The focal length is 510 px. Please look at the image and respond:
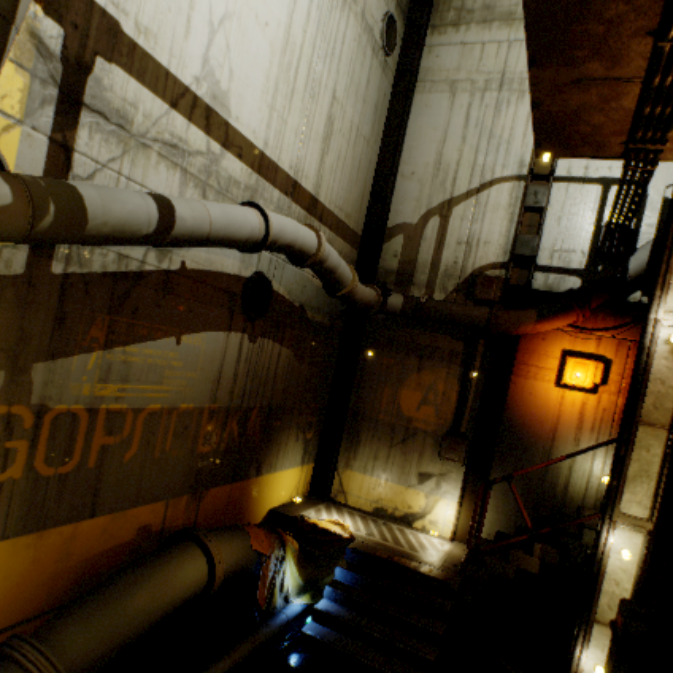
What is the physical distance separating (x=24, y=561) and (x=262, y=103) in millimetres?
6861

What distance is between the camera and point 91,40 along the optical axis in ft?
17.2

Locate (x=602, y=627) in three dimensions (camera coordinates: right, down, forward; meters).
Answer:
(3.90, 4.29, 7.23)

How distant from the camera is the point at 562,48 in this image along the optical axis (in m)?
5.61

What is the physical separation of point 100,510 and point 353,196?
806 cm

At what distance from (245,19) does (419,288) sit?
6.29 meters

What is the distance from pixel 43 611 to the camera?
563cm

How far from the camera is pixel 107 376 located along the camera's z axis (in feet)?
19.6

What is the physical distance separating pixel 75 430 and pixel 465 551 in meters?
7.82

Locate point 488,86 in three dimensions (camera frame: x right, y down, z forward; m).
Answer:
(3.32, -5.45, 11.62)

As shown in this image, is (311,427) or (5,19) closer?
(5,19)

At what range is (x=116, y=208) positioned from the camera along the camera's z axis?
14.2ft

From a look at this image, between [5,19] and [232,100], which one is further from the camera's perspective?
[232,100]

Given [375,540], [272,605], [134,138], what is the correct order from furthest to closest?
[375,540] → [272,605] → [134,138]

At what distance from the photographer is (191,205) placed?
17.1ft

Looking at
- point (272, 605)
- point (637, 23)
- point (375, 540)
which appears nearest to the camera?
point (637, 23)

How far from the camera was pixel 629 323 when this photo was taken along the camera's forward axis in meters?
9.89

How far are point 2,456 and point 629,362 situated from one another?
1023 cm

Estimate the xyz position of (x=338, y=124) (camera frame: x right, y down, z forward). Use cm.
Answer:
(4, -409, 1022)

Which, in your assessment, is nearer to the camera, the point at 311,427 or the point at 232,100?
the point at 232,100

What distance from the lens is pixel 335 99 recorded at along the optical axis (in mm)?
9936

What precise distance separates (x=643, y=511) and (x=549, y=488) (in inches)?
113

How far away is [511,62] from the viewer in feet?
37.6
